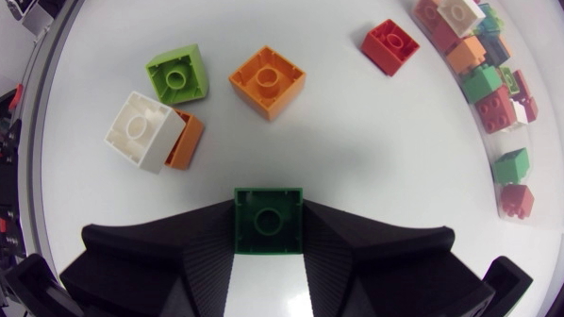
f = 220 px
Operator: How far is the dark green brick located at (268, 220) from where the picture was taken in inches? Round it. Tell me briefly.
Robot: Looks like 4 inches.
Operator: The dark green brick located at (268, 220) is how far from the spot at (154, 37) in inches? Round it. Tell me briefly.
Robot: ~7 inches
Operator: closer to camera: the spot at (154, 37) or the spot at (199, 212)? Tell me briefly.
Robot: The nearer one is the spot at (199, 212).
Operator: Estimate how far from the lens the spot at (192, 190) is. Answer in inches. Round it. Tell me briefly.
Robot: That's 5 inches.
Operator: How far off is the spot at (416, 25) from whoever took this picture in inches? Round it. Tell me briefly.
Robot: The camera is 6 inches from the spot at (416, 25).
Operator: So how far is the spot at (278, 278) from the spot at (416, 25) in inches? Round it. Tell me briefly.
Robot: Around 10 inches.
